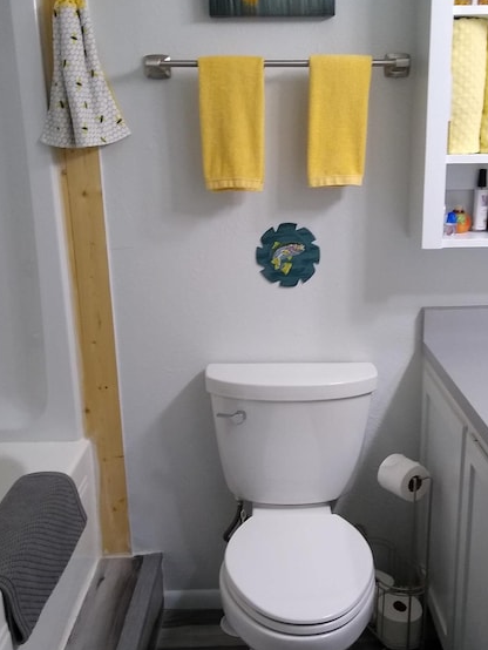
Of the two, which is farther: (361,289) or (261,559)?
(361,289)

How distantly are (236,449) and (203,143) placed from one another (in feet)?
2.65

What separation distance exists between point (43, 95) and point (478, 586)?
159 centimetres

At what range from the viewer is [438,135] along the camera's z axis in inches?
71.4

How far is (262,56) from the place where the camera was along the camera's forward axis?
6.41 feet

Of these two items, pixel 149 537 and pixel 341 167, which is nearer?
pixel 341 167

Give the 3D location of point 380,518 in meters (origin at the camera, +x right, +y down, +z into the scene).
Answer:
(0.42, 0.60, 2.27)

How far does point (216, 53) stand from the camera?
1.99m

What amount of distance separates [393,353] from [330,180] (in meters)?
0.55

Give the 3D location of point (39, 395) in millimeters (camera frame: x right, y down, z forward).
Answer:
(-581, 204, 2165)

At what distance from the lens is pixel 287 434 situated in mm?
1991

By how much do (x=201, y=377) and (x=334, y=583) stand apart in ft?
2.54

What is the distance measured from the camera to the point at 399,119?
79.1 inches

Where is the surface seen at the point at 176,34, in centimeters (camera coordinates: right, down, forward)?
(-17, -74, 199)

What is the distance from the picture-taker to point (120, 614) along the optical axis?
202cm

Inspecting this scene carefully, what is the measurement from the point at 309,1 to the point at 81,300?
0.99 meters

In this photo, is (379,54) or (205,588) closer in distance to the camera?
(379,54)

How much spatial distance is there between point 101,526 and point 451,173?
1.45 meters

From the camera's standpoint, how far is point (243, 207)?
81.8 inches

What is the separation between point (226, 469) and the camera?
2.08 m

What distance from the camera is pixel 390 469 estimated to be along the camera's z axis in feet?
6.47
